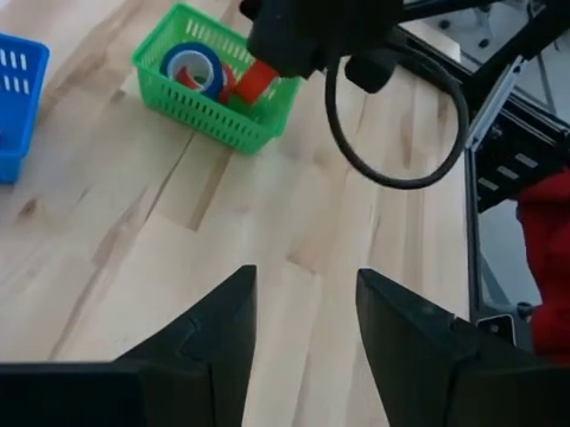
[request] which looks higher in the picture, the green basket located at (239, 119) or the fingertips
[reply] The green basket located at (239, 119).
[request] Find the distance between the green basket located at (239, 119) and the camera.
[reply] Approximately 39.1 cm.
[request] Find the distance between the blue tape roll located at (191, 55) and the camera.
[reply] Approximately 39.9 cm.
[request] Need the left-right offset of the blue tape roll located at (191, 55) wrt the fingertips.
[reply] Left: 9.6 cm.
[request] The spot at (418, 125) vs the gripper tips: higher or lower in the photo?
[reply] Higher.
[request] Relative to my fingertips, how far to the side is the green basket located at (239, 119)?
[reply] Left: 4.6 cm.
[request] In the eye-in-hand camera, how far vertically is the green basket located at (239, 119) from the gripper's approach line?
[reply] Up: 1.5 cm.
